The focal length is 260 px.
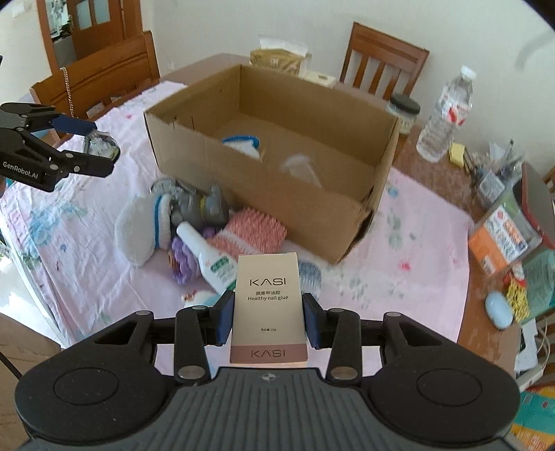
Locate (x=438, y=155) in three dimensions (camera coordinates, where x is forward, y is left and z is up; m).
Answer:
(0.428, -0.348, 0.169)

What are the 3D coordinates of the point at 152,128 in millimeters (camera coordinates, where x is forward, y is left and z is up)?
(281, 147, 138)

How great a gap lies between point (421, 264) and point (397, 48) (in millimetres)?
1125

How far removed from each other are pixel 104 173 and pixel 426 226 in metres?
0.410

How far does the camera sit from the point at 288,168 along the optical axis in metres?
0.331

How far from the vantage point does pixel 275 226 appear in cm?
28.0

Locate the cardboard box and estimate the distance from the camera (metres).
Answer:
(277, 173), 0.225 metres

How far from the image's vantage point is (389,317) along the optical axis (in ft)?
0.285

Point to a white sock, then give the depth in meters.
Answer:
[142, 229], 0.260 meters

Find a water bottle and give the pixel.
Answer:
(444, 115)

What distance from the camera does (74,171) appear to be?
14.9 centimetres

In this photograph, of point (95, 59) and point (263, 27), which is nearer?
point (95, 59)

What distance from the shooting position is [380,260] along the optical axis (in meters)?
0.301

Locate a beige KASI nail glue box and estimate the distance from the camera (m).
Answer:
[267,305], 0.125 m

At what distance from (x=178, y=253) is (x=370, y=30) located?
50.85 inches

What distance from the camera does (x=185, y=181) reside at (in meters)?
0.332

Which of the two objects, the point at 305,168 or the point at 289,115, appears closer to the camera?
the point at 305,168

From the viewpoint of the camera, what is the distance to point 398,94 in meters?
0.445

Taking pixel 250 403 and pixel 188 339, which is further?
pixel 188 339

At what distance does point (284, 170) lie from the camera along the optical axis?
0.329m

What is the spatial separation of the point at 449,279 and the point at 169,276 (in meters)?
0.361
